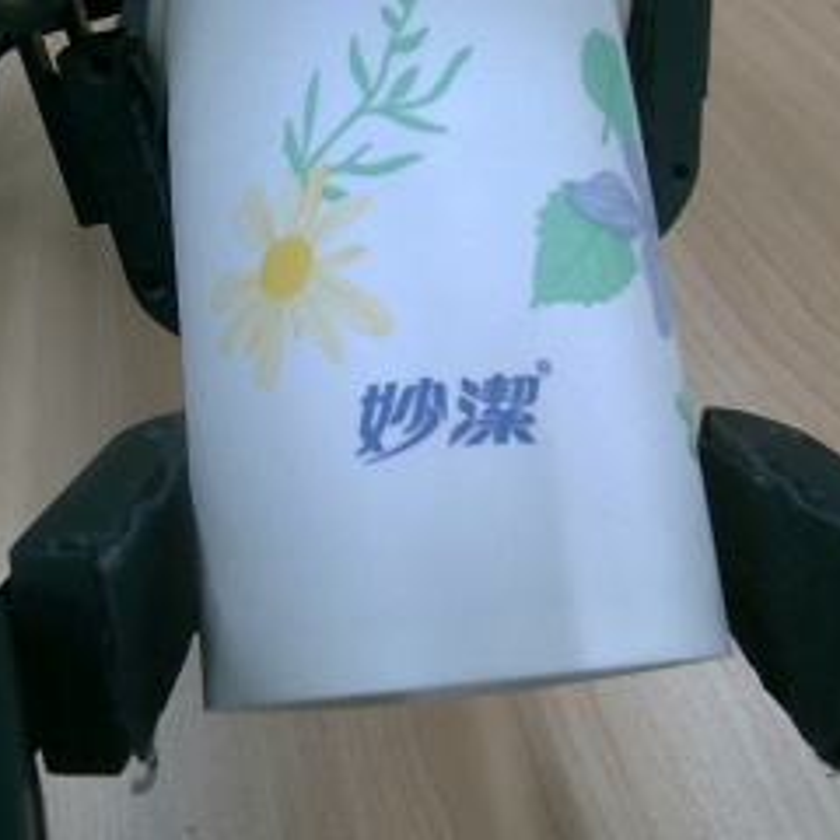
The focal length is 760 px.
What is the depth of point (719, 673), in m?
0.162
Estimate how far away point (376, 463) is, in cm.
6.9
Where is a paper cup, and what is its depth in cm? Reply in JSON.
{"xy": [446, 477], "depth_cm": 6.9}
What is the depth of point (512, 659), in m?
0.066
